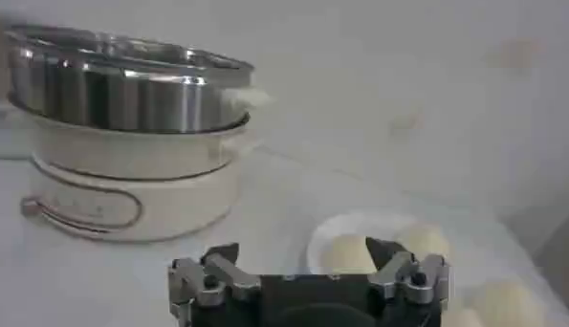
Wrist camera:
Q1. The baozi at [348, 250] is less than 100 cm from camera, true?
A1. Yep.

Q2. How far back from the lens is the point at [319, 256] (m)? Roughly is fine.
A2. 0.40 m.

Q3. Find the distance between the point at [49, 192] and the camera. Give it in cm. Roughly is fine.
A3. 37 cm.

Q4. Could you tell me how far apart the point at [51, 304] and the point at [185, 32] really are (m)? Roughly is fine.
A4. 0.65 m.

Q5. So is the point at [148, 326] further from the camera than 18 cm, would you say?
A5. Yep.

